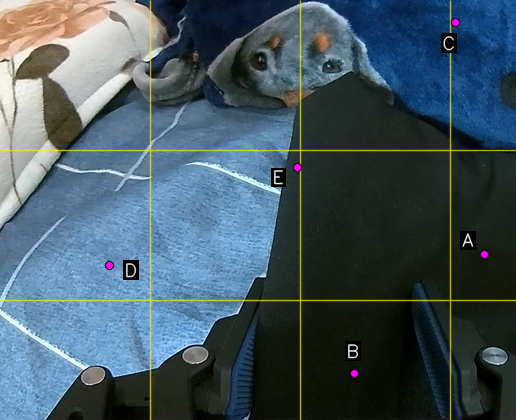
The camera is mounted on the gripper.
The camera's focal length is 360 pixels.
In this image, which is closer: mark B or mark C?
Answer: It's mark B.
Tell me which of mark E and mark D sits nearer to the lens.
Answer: Mark E is the nearer one.
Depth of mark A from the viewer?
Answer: It's about 12.1 cm away.
